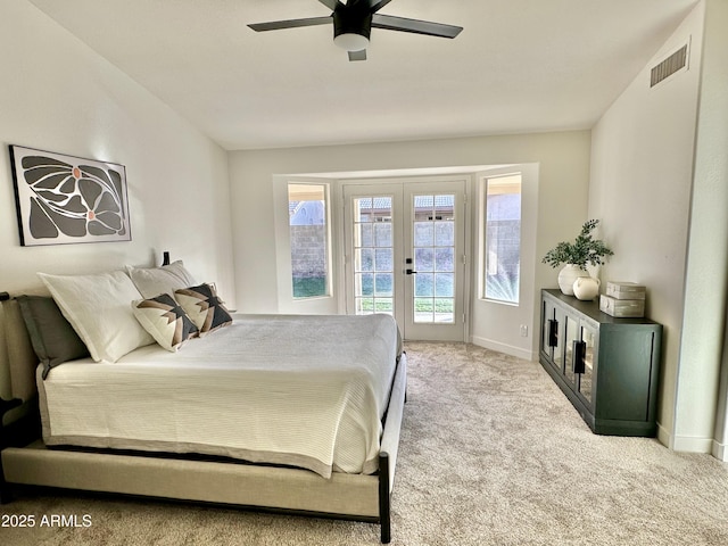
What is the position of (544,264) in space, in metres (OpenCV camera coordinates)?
(1.86, -0.09, 4.00)

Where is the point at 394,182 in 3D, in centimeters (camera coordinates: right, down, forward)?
(36, -109, 466)

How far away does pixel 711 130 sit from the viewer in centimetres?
219

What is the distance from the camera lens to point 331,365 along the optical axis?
6.39ft

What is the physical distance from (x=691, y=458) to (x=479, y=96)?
2.92m

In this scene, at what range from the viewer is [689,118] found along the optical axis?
226 cm

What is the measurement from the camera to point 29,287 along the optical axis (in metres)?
2.26

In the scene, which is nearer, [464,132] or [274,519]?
[274,519]

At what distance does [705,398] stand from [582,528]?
1.25m

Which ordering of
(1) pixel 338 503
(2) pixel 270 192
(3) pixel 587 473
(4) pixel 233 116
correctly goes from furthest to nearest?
(2) pixel 270 192
(4) pixel 233 116
(3) pixel 587 473
(1) pixel 338 503

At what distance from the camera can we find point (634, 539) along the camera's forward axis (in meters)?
1.75

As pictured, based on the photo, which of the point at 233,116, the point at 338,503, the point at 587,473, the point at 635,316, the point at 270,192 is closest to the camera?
the point at 338,503

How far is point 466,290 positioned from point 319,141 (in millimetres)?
2423

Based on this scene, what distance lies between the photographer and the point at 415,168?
13.8 feet

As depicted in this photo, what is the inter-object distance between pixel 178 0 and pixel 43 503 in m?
2.85

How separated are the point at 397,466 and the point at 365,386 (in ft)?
2.70

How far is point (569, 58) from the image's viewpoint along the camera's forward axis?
2723 mm

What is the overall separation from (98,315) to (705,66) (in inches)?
144

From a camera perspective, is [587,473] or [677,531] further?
[587,473]

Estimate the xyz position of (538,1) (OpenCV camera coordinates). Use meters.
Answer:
(0.99, -1.54, 2.20)

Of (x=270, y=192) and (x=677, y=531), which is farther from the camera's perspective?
(x=270, y=192)

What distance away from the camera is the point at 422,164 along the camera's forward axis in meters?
4.16

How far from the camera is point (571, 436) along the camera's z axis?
2.62 metres
